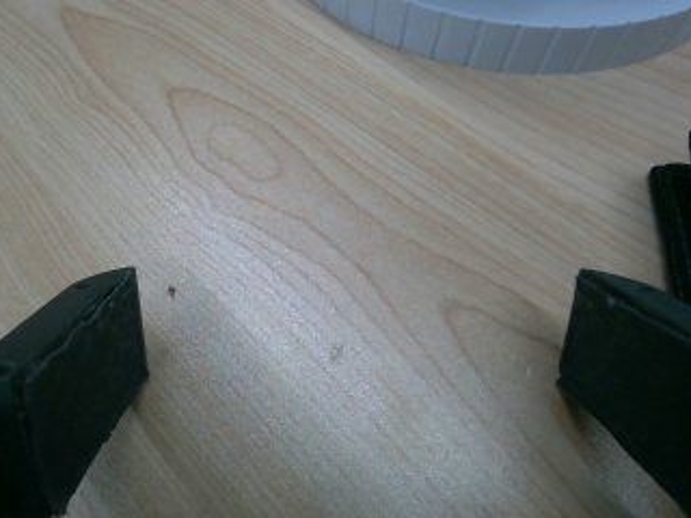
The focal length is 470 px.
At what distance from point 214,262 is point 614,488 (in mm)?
92

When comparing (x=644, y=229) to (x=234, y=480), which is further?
(x=644, y=229)

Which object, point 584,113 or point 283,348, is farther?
point 584,113

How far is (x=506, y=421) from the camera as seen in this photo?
0.095 meters

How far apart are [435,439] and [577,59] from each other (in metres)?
0.115

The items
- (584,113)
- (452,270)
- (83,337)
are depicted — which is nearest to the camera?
(83,337)

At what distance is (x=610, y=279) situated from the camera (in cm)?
8.0

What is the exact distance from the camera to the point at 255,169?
0.396 ft

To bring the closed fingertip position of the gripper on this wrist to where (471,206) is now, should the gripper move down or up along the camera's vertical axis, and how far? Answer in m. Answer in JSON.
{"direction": "up", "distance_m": 0.020}

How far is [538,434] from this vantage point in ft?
0.309

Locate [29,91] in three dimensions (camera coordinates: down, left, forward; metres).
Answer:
(-0.049, 0.092, 0.129)

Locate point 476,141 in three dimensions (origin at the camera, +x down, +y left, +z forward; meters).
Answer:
(-0.032, -0.035, 0.129)

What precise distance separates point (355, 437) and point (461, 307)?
0.037 metres

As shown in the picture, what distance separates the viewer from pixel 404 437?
0.092m

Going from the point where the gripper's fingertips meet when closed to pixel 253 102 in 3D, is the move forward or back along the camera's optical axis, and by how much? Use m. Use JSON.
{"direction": "forward", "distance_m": 0.019}

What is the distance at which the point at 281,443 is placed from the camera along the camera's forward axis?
0.090 metres

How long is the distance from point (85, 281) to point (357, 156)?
7.4 centimetres

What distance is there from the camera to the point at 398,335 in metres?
0.102

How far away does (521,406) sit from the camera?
9.7 centimetres

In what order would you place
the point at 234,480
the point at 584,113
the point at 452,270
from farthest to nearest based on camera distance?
1. the point at 584,113
2. the point at 452,270
3. the point at 234,480

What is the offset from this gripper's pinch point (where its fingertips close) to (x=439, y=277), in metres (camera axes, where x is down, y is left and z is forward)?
(-0.002, -0.021, -0.003)

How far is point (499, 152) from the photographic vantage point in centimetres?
12.8

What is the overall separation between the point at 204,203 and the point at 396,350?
5.9cm

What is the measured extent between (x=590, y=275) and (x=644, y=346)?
0.049ft

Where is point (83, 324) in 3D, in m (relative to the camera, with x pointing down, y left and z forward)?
(0.010, 0.038, 0.065)

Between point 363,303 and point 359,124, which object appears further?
point 359,124

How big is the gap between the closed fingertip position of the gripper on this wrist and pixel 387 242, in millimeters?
14
